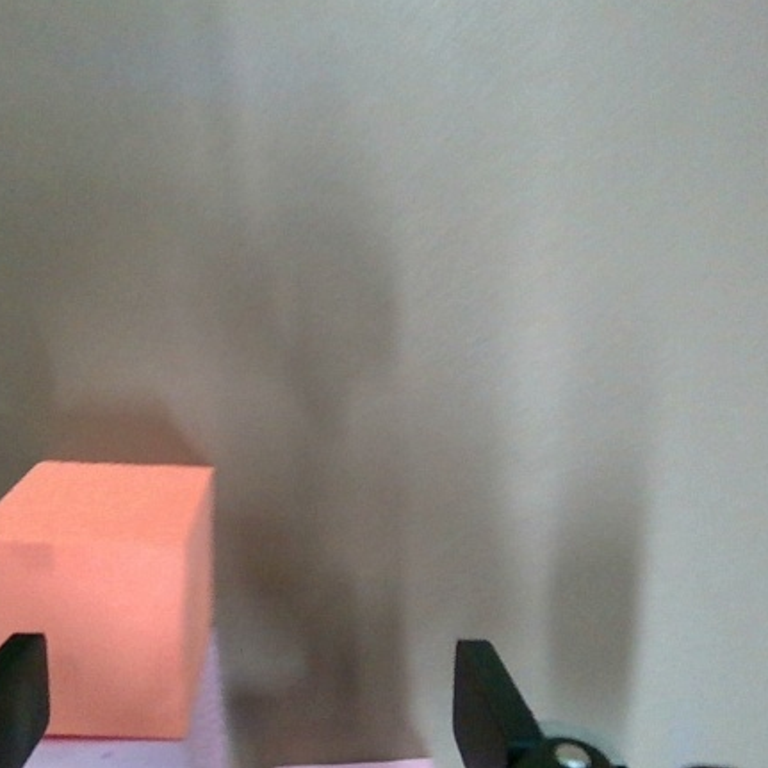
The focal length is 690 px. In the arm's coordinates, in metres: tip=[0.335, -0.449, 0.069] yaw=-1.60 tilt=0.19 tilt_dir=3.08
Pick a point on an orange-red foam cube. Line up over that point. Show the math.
Orange-red foam cube: at (91, 594)
Where the gripper would land: (267, 531)
Error right in the image ≈ -0.044 m
Error up in the image ≈ 0.010 m, after correcting for the viewing angle (in raw pixels, the point is below the landing spot)
Image right, in the arm's axes = (cos(yaw), sin(yaw)) = (cos(-1.60), sin(-1.60)) = (-0.029, -1.000)
Image up, in the arm's axes = (-sin(yaw), cos(yaw)) = (1.000, -0.029)
Move = error right · image right + error up · image up = -0.044 · (-0.029, -1.000) + 0.010 · (1.000, -0.029) = (0.011, 0.044) m
Target = tip + move = (0.335, -0.449) + (0.011, 0.044) = (0.346, -0.405) m
Length of the move = √(0.011² + 0.044²) = 0.045 m
Lined up before moving (within 0.02 m)? 0.045 ≥ 0.02, so no
